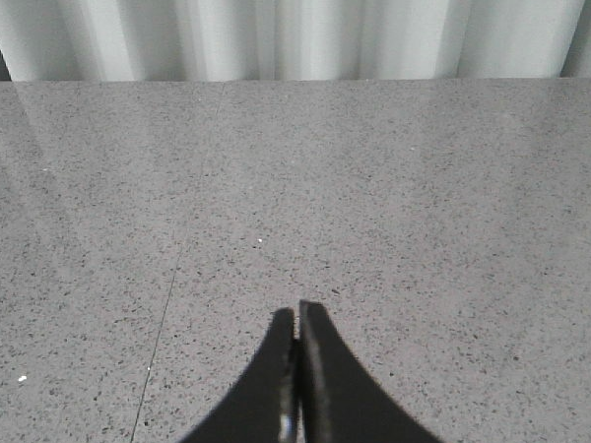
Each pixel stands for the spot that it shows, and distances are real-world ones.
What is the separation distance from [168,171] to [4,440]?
26.6 centimetres

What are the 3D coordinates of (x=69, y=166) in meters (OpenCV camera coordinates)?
(-0.225, -0.055, 0.484)

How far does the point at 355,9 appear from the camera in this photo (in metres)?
0.601

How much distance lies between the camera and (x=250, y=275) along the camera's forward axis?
374 millimetres

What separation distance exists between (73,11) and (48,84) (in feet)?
0.320

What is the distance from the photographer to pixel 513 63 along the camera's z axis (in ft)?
2.130

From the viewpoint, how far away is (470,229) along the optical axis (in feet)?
1.355

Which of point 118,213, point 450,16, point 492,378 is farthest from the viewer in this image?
point 450,16

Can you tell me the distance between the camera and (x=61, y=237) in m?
0.406

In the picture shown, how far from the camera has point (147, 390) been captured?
11.95 inches

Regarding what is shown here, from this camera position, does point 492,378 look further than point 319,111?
No

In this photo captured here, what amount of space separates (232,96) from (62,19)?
9.44 inches

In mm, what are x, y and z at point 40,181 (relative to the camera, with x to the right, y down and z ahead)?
(-244, -38, 465)

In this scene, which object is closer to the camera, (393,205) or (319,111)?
(393,205)

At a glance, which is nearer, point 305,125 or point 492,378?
point 492,378

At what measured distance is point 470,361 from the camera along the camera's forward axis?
31.9cm

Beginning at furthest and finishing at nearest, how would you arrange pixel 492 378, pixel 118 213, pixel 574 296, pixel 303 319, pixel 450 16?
pixel 450 16 > pixel 118 213 > pixel 574 296 > pixel 492 378 > pixel 303 319

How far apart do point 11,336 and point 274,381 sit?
0.320 metres

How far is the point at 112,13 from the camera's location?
0.570 meters

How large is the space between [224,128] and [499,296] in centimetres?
33.2

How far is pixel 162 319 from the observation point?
34.3 centimetres

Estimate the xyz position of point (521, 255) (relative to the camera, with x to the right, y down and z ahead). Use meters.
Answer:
(0.180, 0.027, 0.391)

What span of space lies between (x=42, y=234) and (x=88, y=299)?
0.093m
